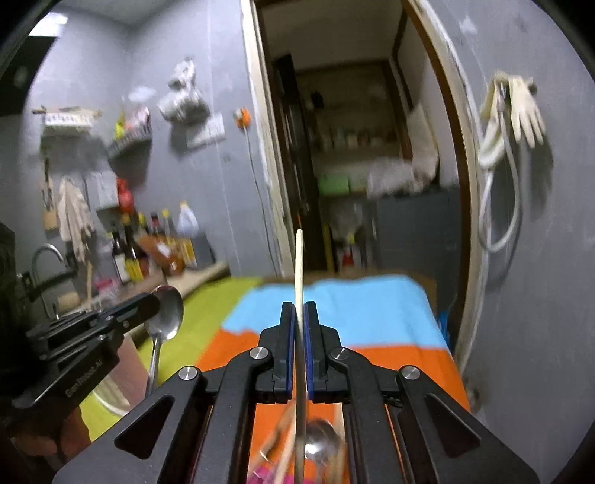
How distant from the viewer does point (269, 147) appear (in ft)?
2.347

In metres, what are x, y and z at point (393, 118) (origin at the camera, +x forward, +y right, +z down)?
(1.630, 0.854, -1.129)

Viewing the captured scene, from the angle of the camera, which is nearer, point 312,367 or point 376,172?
point 312,367

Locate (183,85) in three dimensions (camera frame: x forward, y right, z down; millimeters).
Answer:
(618, -416, -608)

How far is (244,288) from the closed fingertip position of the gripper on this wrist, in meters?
0.429

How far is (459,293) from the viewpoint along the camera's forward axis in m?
0.778

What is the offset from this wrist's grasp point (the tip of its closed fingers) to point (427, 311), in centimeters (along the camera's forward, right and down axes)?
(19.2, 21.7, 6.7)

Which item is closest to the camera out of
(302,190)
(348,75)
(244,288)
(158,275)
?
(244,288)

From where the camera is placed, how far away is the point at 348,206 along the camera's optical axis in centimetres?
191.1

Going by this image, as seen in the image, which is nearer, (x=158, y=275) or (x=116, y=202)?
(x=158, y=275)

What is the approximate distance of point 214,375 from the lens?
0.070 metres

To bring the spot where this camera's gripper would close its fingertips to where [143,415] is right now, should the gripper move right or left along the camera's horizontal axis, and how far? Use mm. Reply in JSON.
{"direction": "left", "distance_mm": 46}

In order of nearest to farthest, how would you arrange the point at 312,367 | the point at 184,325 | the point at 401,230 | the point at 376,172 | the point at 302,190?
the point at 312,367 → the point at 184,325 → the point at 401,230 → the point at 376,172 → the point at 302,190

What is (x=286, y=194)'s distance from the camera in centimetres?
78.5

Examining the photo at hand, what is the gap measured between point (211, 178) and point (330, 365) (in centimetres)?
82.5

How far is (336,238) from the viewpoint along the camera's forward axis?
1987 millimetres

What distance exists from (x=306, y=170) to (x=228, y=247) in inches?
33.96

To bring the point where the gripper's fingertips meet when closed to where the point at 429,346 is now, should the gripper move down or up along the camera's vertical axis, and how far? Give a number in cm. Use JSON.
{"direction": "down", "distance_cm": 9.3}

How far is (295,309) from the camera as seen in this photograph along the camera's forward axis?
4.54 inches

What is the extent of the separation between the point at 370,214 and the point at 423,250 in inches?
13.63

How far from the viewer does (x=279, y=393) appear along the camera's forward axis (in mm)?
64

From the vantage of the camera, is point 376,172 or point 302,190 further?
point 302,190

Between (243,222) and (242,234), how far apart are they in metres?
0.045

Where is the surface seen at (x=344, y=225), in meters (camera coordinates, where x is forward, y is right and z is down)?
(1.963, 0.427, -0.202)

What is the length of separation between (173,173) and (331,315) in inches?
32.46

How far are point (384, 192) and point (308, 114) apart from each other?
1.147 metres

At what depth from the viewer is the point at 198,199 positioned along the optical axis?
0.811 meters
